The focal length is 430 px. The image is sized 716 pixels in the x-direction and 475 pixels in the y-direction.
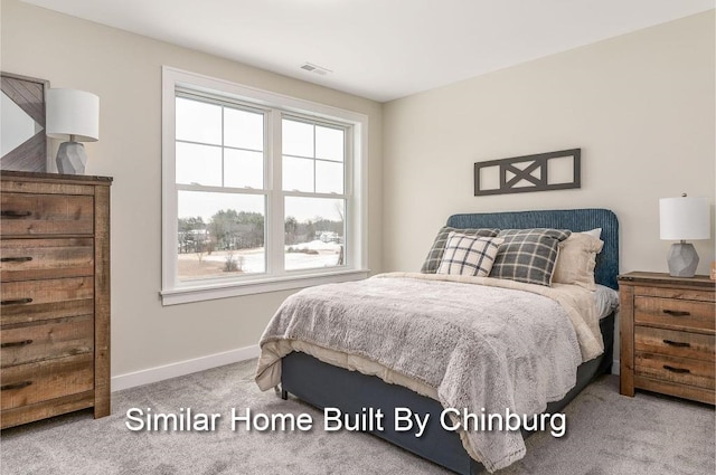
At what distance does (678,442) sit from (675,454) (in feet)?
0.49

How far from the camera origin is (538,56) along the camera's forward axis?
3473 millimetres

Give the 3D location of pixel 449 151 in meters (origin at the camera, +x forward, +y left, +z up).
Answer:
(4.17, -0.88, 0.83)

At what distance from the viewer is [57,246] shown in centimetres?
228

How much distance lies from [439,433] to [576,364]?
90 centimetres

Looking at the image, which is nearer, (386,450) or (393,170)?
(386,450)

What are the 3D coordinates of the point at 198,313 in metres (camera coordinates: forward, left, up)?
(3.31, 1.22, -0.58)

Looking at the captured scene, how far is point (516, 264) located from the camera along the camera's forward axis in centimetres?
293

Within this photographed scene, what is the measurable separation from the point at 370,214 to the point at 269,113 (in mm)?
1498

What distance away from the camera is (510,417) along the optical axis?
1.65 metres

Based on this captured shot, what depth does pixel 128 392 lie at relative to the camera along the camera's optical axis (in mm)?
2820

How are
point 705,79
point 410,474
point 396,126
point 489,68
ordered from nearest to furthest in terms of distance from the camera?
point 410,474, point 705,79, point 489,68, point 396,126

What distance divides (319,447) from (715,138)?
3013mm

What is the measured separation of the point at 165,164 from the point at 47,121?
786mm

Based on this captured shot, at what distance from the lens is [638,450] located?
2.02 meters

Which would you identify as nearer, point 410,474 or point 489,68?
point 410,474

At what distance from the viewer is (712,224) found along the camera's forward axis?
2.74m

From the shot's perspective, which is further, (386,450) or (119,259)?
(119,259)

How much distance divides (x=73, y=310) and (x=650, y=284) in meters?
3.32

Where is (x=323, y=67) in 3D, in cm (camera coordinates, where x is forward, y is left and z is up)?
(366, 29, 144)

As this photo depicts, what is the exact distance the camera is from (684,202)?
255 cm

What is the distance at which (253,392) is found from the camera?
2779 millimetres

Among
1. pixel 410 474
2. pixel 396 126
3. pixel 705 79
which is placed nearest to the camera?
pixel 410 474
